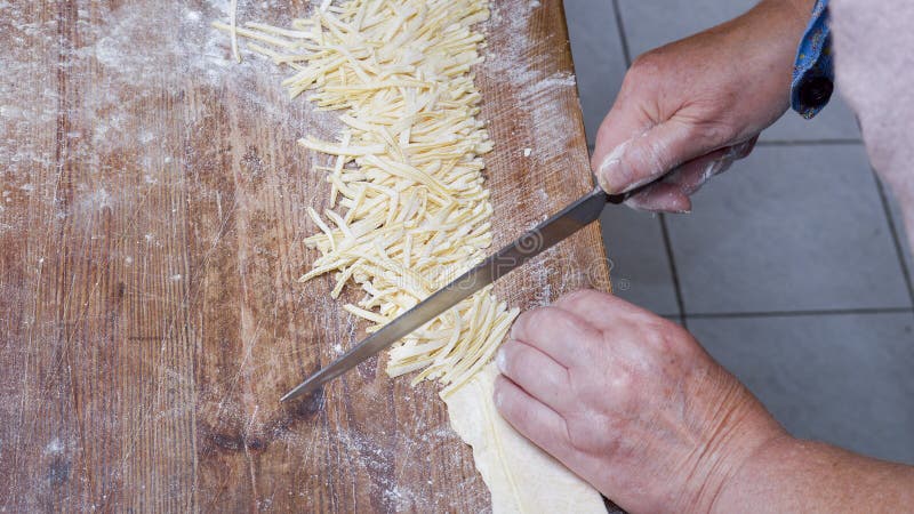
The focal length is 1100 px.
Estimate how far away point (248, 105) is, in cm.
80.7
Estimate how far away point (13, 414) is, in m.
0.691
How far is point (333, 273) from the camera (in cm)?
75.1
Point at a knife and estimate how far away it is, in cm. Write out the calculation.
Pixel: (468, 282)
Edges: (283, 399), (647, 186)
Size in the image = sqrt((647 - 283)**2 + (399 - 186)**2) = 422 px
Physical size ~ 27.0 cm
Distance = focal length * physical size / size in the image = 1100 * 27.0 / 422 = 70.4 cm
